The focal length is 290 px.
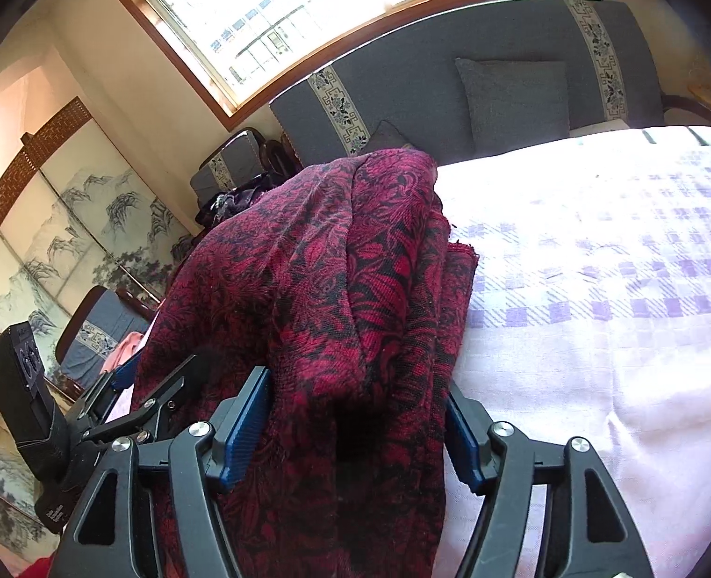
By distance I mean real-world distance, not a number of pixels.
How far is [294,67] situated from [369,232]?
135.9 centimetres

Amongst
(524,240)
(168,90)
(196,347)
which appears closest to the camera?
(196,347)

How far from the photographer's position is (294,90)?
97.5cm

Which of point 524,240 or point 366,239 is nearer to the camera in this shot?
point 366,239

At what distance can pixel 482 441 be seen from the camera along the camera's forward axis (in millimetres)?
69

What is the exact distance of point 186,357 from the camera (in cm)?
14.3

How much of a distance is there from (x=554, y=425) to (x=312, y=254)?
0.434 ft

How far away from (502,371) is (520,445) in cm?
7.4

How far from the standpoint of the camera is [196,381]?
5.33 inches

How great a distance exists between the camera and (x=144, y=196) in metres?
1.422

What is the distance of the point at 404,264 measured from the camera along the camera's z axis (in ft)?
0.341

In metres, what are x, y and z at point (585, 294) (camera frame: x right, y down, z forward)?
(0.132, 0.002, 0.128)

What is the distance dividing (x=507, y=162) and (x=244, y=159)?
1307mm

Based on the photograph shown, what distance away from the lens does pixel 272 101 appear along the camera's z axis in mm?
1022

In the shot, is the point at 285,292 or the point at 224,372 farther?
the point at 224,372

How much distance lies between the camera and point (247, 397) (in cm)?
9.0

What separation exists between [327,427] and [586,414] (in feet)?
0.378

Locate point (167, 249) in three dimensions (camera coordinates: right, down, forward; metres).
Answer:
(-1.206, -0.265, 1.577)

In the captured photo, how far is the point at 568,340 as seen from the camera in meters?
0.120

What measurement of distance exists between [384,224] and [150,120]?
1.889 metres

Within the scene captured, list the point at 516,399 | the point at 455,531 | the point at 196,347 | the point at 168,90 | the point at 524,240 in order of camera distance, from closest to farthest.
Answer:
the point at 455,531 → the point at 516,399 → the point at 196,347 → the point at 524,240 → the point at 168,90

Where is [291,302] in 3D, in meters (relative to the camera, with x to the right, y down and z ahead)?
(-0.024, 0.005, 0.108)

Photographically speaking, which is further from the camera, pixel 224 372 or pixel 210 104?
pixel 210 104
